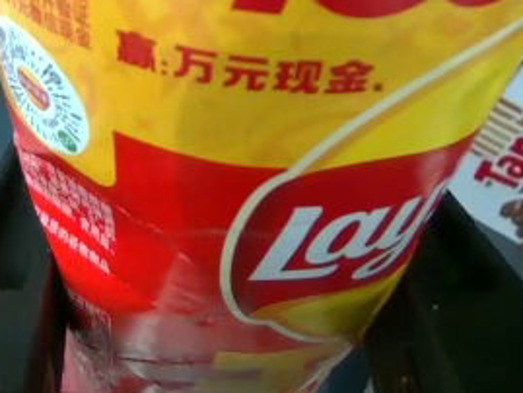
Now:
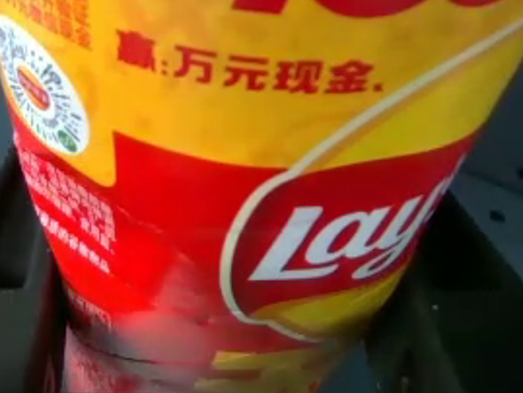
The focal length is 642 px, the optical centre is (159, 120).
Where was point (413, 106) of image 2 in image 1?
on the gripper
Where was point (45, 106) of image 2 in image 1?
on the gripper
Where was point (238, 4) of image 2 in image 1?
on the gripper
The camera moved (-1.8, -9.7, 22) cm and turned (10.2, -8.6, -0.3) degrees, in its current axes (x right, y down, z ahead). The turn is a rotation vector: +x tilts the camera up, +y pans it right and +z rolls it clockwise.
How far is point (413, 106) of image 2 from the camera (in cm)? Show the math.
Same point in image 1: it moves with the camera, so can't triangulate
Depth ≈ 5.4 cm
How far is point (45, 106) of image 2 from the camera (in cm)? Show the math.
Same point in image 1: it moves with the camera, so can't triangulate
Depth ≈ 6.0 cm
